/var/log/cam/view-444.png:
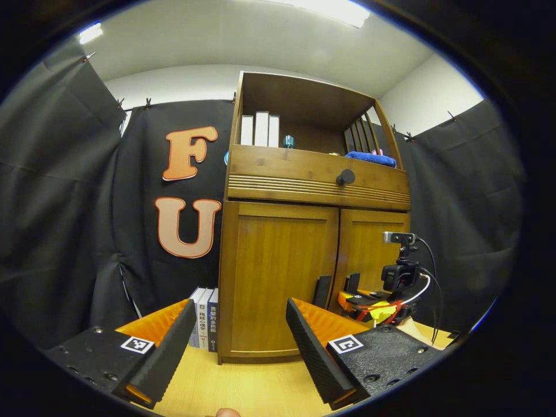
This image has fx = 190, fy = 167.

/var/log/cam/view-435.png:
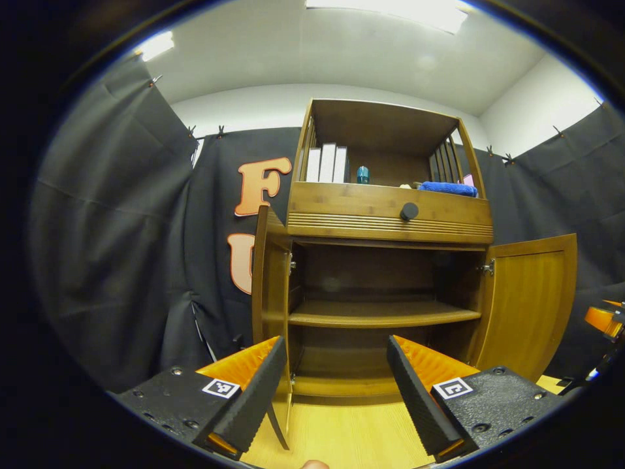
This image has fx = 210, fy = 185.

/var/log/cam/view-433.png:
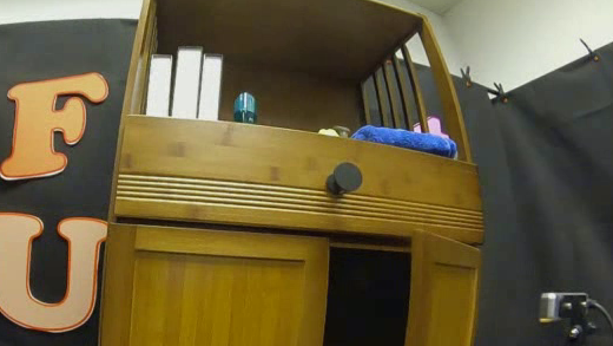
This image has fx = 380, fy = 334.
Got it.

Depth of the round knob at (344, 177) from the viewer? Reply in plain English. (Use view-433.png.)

The estimated depth of the round knob at (344, 177) from the camera is 48.2 cm.

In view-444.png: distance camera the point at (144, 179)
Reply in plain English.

The camera is separated from the point at (144, 179) by 74.2 cm.

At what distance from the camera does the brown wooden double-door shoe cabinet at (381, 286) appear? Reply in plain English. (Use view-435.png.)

The brown wooden double-door shoe cabinet at (381, 286) sits 75.3 cm from the camera.

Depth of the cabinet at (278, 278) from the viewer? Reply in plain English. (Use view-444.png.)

Along the camera's viewing axis, the cabinet at (278, 278) is 41.4 cm out.

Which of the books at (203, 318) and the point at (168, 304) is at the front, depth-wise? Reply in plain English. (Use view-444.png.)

For the books at (203, 318) versus the point at (168, 304), closer to the camera is the books at (203, 318).

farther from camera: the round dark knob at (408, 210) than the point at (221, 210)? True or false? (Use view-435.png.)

False.

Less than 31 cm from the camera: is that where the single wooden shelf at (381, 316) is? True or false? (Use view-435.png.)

False.

